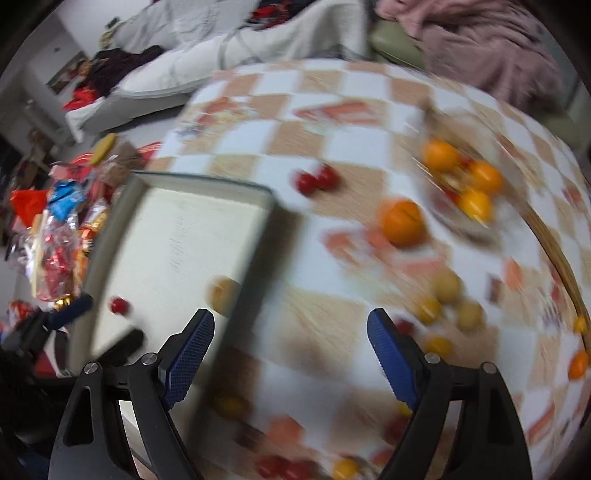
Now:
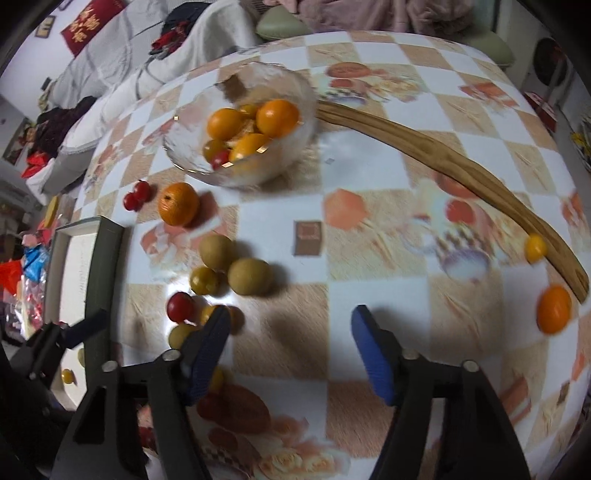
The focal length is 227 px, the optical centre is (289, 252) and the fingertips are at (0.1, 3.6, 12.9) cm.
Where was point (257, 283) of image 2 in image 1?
[478, 320]
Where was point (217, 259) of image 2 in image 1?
[452, 293]
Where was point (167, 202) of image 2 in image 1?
[404, 216]
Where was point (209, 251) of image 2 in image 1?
[450, 286]
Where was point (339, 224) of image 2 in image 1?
[510, 285]
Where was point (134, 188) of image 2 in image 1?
[316, 169]
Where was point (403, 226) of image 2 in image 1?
[534, 295]
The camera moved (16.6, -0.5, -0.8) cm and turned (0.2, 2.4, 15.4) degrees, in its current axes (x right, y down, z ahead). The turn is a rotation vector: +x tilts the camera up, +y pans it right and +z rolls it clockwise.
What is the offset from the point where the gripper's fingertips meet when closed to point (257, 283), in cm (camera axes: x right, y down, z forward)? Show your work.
In image 1: (478, 320)
Lens distortion: too large to triangulate
Depth ~ 13.5 cm
Right of the camera = (x - centre x) * depth / focal length = (257 - 289) * 13.5 / 227 = -1.9 cm
Down from the camera = (y - centre y) * depth / focal length = (283 - 252) * 13.5 / 227 = 1.8 cm
From the fingertips = (right, down, depth) - fingertips = (-1.9, 1.8, 13.5) - (0.1, 3.6, 12.9) = (-2.0, -1.8, 0.6) cm
Would closing now pinch that exact spot? maybe
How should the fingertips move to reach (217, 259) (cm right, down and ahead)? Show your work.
In image 1: (452, 293)
Lens distortion: too large to triangulate
Depth ~ 14.3 cm
Right of the camera ~ -4.8 cm
Down from the camera ~ 0.4 cm
From the fingertips = (right, down, depth) - fingertips = (-4.8, 0.4, 14.3) - (0.1, 3.6, 12.9) = (-4.9, -3.2, 1.4) cm
Would closing now pinch that exact spot? no
